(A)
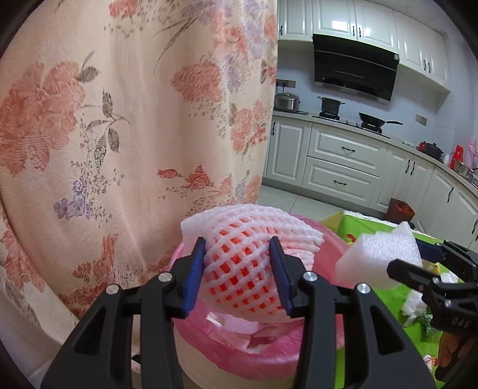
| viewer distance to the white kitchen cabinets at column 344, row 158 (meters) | 1.428 |
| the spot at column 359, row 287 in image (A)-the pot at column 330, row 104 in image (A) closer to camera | spot at column 359, row 287 in image (A) |
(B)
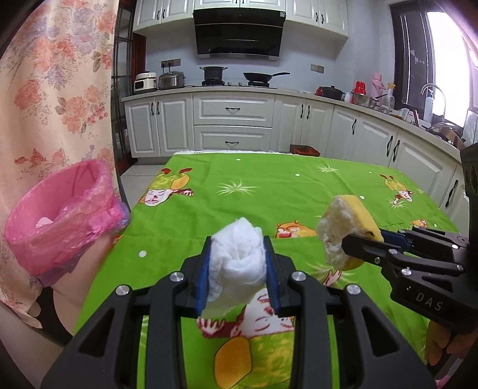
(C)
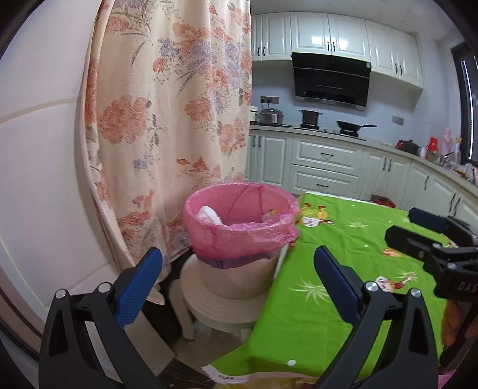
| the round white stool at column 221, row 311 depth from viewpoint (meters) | 0.363 |
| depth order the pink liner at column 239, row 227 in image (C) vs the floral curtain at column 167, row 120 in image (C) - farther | floral curtain |
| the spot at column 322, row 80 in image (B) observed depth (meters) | 1.731 |
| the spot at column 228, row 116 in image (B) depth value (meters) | 1.560 |
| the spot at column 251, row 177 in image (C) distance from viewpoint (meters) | 2.115 |
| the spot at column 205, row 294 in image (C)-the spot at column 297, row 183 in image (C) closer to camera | spot at column 205, row 294 in image (C) |
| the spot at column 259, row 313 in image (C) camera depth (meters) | 0.357 |
